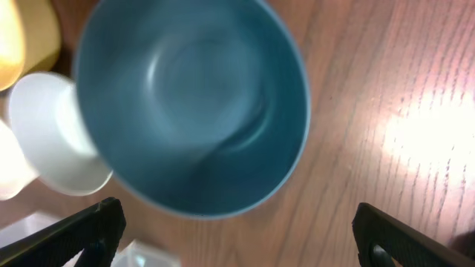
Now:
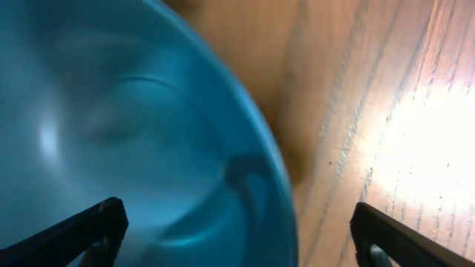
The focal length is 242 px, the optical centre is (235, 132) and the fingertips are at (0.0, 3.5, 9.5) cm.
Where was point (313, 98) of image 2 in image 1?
[322, 56]
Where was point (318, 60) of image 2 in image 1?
[327, 32]
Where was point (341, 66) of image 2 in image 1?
[340, 36]
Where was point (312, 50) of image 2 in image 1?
[324, 25]
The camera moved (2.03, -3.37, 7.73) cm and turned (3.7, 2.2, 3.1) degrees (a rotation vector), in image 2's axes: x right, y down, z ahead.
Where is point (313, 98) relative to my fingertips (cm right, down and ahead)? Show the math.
Same point in image 1: (322, 56)
Lens distortion: small
Without the rotation = (322, 56) rotated by (-3.7, -2.2, -3.1) degrees = (306, 70)
Disparity in y = 70 - 98 = -28 px
Pixels from centre = 70 - 132 = -62 px
Depth = (focal length * move down - pixels from centre * move ahead) / disparity = (242 * (-3.37) - (-62) * 7.73) / (-28) = (-815.54 - (-479.26)) / (-28) = -336.28 / (-28) = 12.0 cm
Right of the camera = (x - centre x) * depth / focal length = (313 - 235) * 12.0 / 242 = 3.9 cm
Down from the camera = (y - centre y) * depth / focal length = (98 - 132) * 12.0 / 242 = -1.7 cm
Offset = (right, down, depth) - fingertips = (3.9, -1.7, 12.0) - (0.0, 3.5, 9.5) = (3.9, -5.2, 2.5) cm
If I closed now, would that point be between the fingertips? no
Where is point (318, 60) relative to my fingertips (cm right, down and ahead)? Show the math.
Same point in image 1: (327, 32)
Lens distortion: small, but there's too little parallax to triangulate reliably
Depth by eye ~ 10.7 cm
Right of the camera = (x - centre x) * depth / focal length = (318 - 235) * 10.7 / 242 = 3.7 cm
Down from the camera = (y - centre y) * depth / focal length = (60 - 132) * 10.7 / 242 = -3.2 cm
Offset = (right, down, depth) - fingertips = (3.7, -3.2, 10.7) - (0.0, 3.5, 9.5) = (3.7, -6.7, 1.2) cm
If I closed now, would that point be between the fingertips? no
